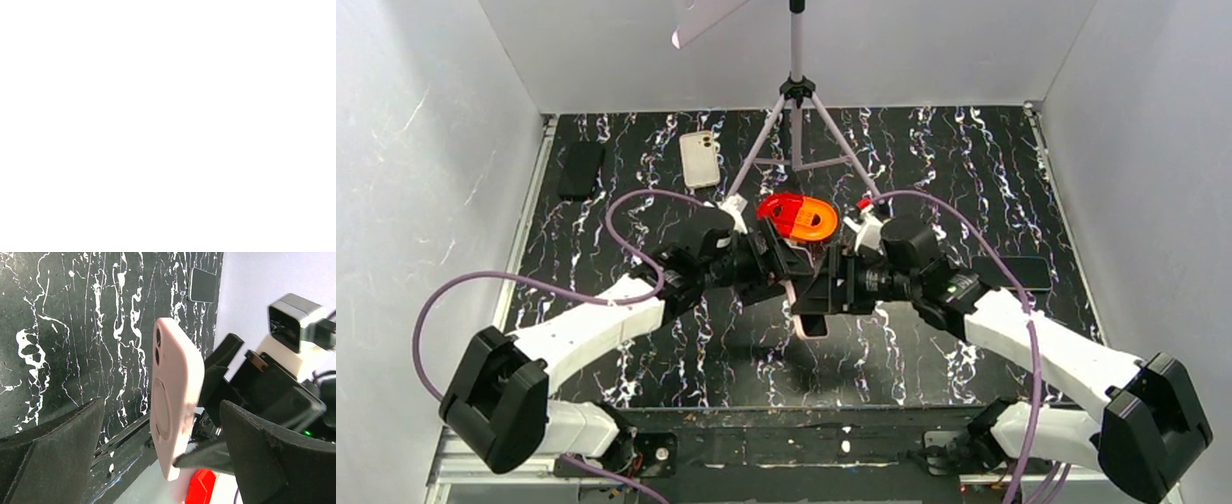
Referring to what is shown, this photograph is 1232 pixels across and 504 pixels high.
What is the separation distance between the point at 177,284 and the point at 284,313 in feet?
0.944

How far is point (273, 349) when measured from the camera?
211 mm

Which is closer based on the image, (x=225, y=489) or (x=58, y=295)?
(x=58, y=295)

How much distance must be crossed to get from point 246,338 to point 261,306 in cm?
10.0

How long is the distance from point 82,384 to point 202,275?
39.2 centimetres

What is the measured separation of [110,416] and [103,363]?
0.094 metres

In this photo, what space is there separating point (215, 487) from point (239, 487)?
1.089 m

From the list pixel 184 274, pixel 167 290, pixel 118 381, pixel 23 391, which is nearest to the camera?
pixel 23 391

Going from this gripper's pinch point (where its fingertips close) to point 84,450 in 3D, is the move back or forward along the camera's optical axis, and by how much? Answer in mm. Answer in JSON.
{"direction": "back", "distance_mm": 36}

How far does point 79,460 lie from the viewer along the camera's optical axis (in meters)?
0.108

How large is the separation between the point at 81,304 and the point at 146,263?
14.1 cm

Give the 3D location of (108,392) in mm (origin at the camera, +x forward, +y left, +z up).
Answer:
(325, 88, -19)

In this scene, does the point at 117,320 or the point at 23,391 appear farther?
the point at 117,320

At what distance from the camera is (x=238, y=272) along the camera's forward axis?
1.961ft

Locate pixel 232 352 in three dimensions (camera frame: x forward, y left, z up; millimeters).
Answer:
(225, -75, 30)

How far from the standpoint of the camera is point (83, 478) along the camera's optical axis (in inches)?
4.48

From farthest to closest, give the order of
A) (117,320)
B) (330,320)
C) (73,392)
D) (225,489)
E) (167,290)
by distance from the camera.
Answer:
(225,489)
(167,290)
(117,320)
(73,392)
(330,320)

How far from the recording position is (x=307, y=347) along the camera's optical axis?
0.182 meters

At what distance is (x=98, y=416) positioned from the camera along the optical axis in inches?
5.44

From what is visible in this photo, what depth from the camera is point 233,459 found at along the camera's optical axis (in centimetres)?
12.2

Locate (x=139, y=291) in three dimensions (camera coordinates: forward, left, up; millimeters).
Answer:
(331, 39, 142)

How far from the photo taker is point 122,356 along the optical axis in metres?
0.332

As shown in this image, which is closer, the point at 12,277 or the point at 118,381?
the point at 12,277

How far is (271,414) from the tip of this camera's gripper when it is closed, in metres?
0.096

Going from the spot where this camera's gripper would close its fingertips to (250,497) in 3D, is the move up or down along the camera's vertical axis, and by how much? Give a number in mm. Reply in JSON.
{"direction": "down", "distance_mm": 38}

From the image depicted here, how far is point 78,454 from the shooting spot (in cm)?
10.6

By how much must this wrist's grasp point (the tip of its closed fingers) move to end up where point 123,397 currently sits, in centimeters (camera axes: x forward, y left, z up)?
(20.9, 6.9, -1.3)
